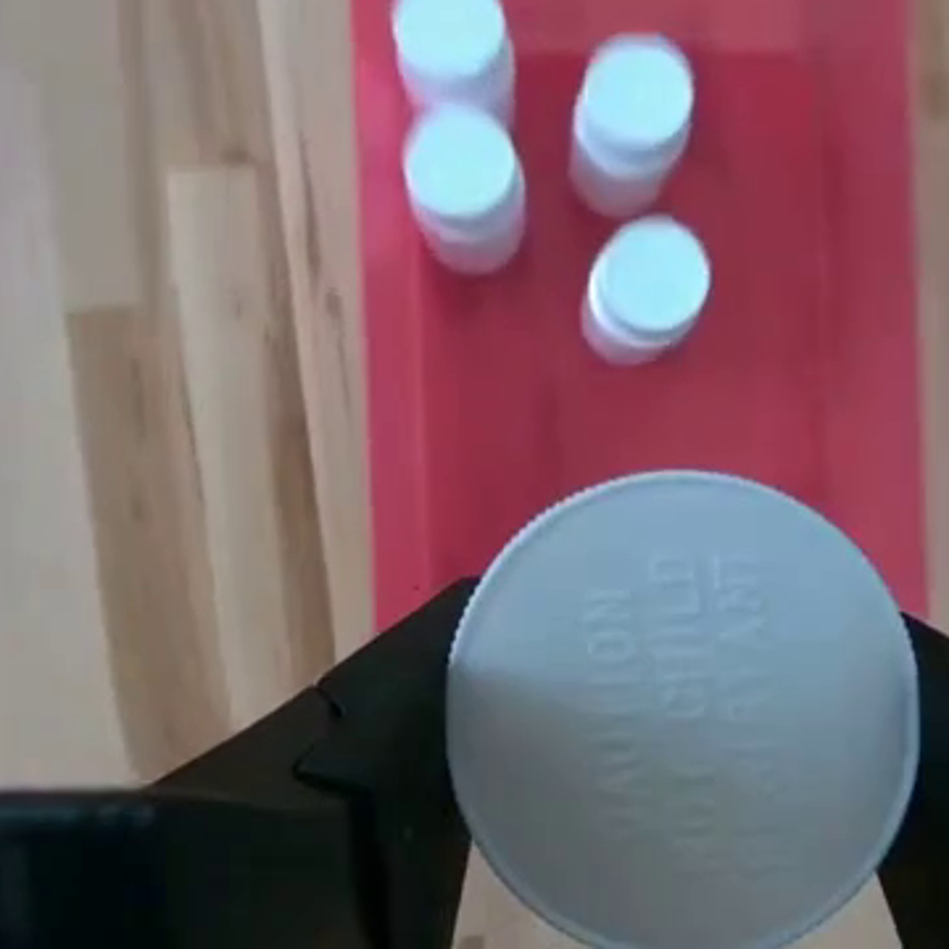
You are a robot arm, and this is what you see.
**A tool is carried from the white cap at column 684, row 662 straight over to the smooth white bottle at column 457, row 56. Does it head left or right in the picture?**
left

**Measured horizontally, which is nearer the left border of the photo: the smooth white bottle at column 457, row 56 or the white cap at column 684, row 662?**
the smooth white bottle

